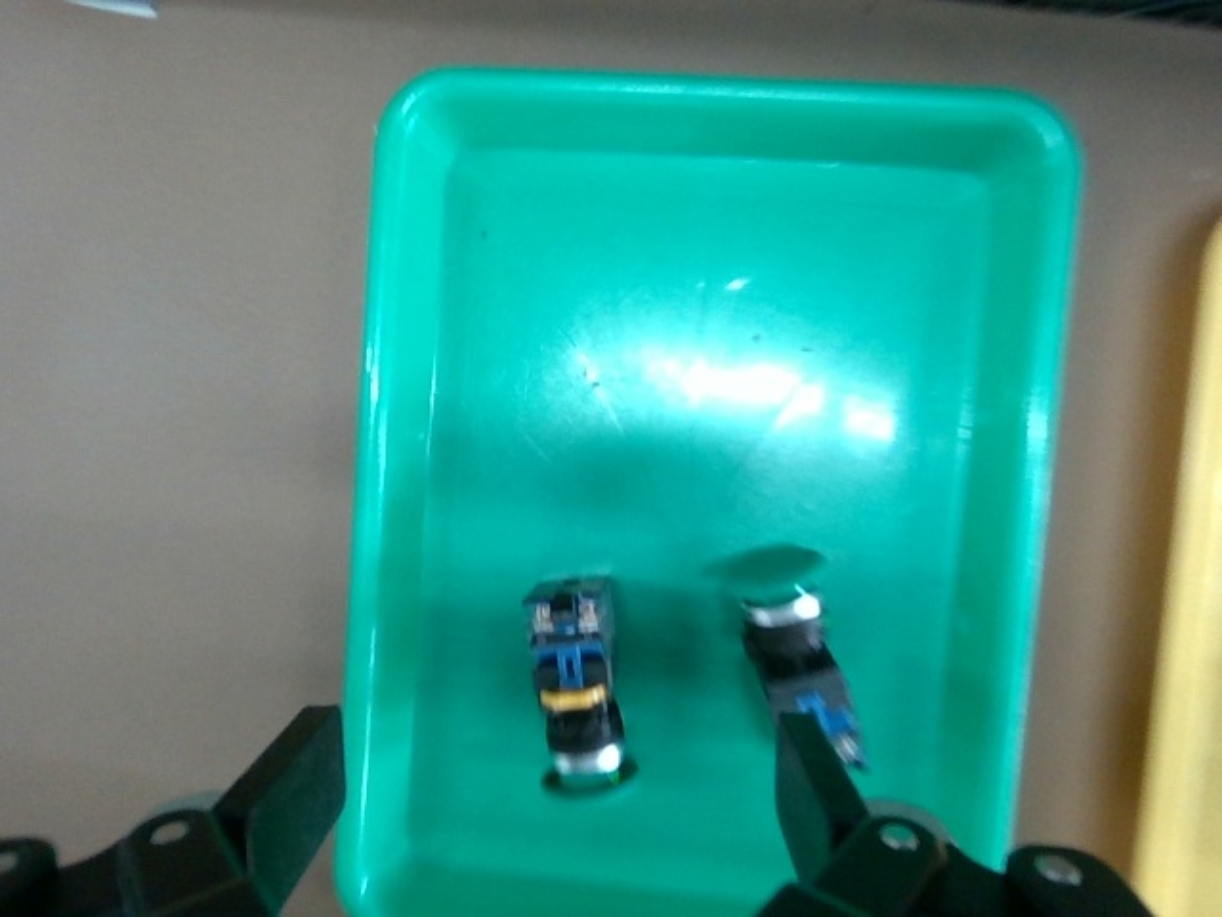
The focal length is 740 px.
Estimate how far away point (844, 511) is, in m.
0.283
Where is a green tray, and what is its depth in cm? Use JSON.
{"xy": [707, 251], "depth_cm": 28.3}
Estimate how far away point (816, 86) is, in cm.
25.4
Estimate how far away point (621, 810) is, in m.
0.296
